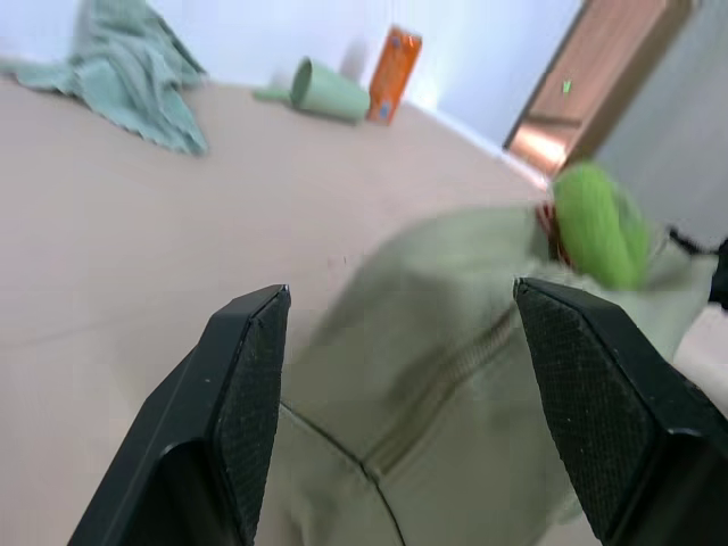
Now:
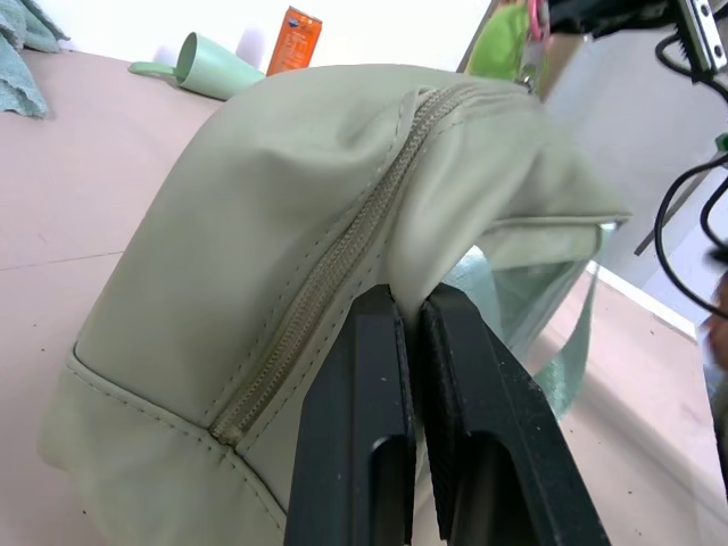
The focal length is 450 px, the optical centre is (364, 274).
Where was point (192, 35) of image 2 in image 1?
[307, 64]
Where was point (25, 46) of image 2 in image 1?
[182, 88]
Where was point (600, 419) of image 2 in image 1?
hidden
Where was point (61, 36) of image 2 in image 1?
[201, 71]
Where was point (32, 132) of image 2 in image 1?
[197, 167]
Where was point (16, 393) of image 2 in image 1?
hidden
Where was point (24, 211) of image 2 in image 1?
[205, 240]
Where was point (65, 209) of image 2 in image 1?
[232, 237]
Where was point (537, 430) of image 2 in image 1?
on the gripper
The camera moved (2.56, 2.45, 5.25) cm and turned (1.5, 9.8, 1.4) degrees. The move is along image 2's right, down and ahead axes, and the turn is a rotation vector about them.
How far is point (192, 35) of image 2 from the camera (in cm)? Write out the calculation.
In image 1: (307, 64)
Lens distortion: small
Without the rotation = (307, 64) rotated by (-1.5, -9.8, -1.4) degrees = (222, 73)
Shift in y = 73 - 35 = 38 px
Pixels from centre = 73 - 274 = -201 px
Depth = (focal length × move down - pixels from centre × move ahead) / shift = (450 × 2.45 - (-201) × 5.25) / 38 = (1102.5 - (-1055.25)) / 38 = 2157.75 / 38 = 56.8 cm
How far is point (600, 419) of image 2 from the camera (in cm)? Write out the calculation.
In image 1: hidden, so can't triangulate
Depth by eye ≈ 36.3 cm
